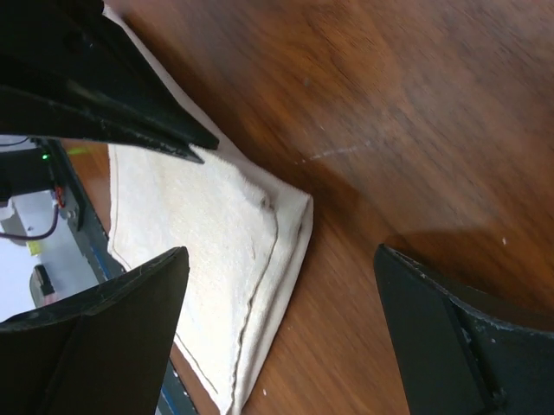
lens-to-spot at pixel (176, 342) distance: 34.1 centimeters
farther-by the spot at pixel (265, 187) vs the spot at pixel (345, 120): 2.3 centimeters
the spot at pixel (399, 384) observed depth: 16.4 centimeters
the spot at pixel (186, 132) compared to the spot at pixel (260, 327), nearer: The spot at pixel (186, 132)
